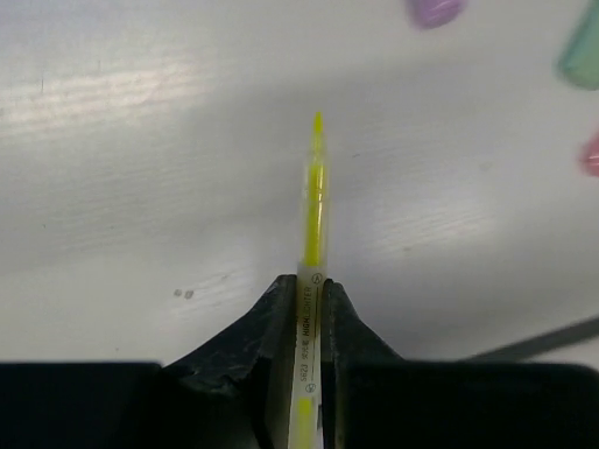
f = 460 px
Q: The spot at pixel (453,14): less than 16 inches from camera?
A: yes
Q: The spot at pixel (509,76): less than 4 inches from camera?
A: no
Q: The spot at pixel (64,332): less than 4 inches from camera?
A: no
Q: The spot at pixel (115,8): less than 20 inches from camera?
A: yes
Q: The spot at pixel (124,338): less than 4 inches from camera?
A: no
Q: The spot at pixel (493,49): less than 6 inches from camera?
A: no
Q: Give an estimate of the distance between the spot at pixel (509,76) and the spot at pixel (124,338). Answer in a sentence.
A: The estimated distance from the spot at pixel (124,338) to the spot at pixel (509,76) is 9.0 inches.
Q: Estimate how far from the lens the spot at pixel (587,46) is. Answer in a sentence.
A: The spot at pixel (587,46) lies at roughly 8.6 inches from the camera.
